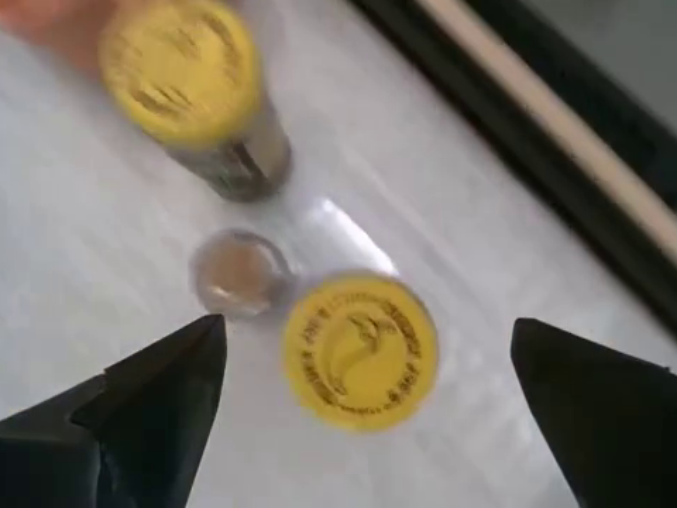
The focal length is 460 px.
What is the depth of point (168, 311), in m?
0.24
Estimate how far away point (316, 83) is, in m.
0.25
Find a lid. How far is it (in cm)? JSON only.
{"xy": [179, 61], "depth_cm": 14.1}
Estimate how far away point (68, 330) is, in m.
0.24
